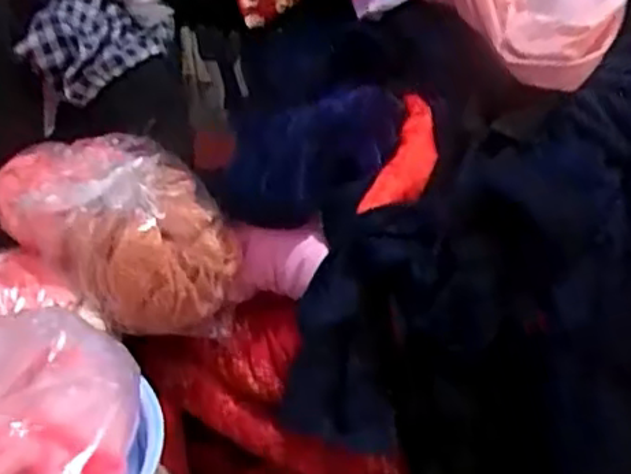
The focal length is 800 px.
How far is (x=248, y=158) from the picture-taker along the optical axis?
0.877 meters

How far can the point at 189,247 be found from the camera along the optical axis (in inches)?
31.99

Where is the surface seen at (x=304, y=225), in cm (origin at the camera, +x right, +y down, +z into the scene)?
(-1.1, -1.2, 84.3)

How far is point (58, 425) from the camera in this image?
22.72 inches

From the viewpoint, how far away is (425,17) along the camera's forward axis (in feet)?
2.630

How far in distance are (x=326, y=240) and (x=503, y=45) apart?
0.860 ft

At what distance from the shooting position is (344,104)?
80.9cm

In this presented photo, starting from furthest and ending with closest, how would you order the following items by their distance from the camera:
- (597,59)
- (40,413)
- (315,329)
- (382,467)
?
(382,467) → (315,329) → (597,59) → (40,413)

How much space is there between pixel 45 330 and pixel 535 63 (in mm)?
494

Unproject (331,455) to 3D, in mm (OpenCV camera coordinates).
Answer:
(19, 252, 927)

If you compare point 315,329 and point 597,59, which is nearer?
point 597,59

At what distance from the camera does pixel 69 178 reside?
793 mm

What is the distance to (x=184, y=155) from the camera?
0.880 meters

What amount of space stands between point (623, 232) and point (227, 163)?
16.32 inches

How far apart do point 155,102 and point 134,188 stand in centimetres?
11.6

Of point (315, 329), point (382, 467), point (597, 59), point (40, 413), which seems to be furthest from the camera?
point (382, 467)

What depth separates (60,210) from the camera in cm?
77.0

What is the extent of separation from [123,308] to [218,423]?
219mm

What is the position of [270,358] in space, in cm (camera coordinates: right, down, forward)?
(-4.9, 13.1, 86.6)

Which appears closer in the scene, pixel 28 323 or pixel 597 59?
pixel 28 323

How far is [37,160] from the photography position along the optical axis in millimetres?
785

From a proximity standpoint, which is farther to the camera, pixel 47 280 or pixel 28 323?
pixel 47 280

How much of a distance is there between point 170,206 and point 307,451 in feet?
1.101
